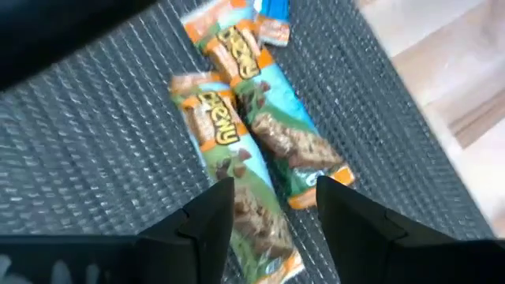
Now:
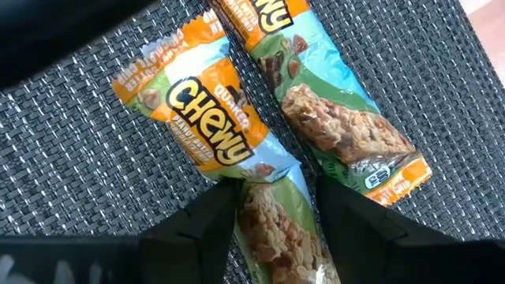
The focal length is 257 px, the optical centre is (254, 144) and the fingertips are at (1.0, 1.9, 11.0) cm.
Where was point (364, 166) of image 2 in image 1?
[305, 170]
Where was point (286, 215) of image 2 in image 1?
[262, 205]
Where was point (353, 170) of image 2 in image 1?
[298, 173]
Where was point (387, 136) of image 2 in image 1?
[321, 150]
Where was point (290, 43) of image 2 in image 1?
[259, 85]
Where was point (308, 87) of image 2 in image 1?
[270, 114]
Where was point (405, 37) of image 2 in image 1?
[346, 75]
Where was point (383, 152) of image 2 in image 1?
[318, 161]
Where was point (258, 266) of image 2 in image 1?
[244, 240]
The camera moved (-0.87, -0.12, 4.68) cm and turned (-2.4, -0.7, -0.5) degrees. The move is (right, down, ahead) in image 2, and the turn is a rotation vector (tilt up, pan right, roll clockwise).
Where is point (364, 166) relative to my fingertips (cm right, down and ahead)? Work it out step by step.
Match in image 1: (305, 170)
Lens distortion: small
With the camera's turn undone = (305, 170) rotated by (2.4, 0.7, 0.5) degrees = (308, 160)
Disparity in x = 308 - 364 = -56 px
Pixels from centre = 308 - 254 = 54 px
Depth = (focal length * move right - pixels from centre * move ahead) / disparity = (257 * (-0.87) - 54 * 4.68) / (-56) = (-223.59 - 252.72) / (-56) = -476.31 / (-56) = 8.5 cm
Right of the camera = (x - centre x) * depth / focal length = (364 - 254) * 8.5 / 257 = 3.6 cm
Down from the camera = (y - centre y) * depth / focal length = (166 - 144) * 8.5 / 257 = 0.7 cm
Offset = (right, down, depth) - fingertips = (3.6, 0.7, 8.5) - (1.0, 1.9, 11.0) = (2.6, -1.2, -2.5) cm
Would the fingertips close on that exact spot? no
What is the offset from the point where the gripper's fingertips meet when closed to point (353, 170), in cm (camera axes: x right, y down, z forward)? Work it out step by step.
Match in image 1: (298, 173)
Lens distortion: small
With the camera's turn undone = (298, 173) rotated by (2.4, 0.7, 0.5) degrees = (301, 163)
Disparity in x = 301 - 353 = -52 px
Pixels from centre = 301 - 254 = 47 px
Depth = (focal length * move right - pixels from centre * move ahead) / disparity = (257 * (-0.87) - 47 * 4.68) / (-52) = (-223.59 - 219.96) / (-52) = -443.55 / (-52) = 8.5 cm
Right of the camera = (x - centre x) * depth / focal length = (353 - 254) * 8.5 / 257 = 3.3 cm
Down from the camera = (y - centre y) * depth / focal length = (170 - 144) * 8.5 / 257 = 0.9 cm
Offset = (right, down, depth) - fingertips = (3.3, 0.9, 8.5) - (1.0, 1.9, 11.0) = (2.3, -1.0, -2.5) cm
Would the fingertips close on that exact spot? maybe
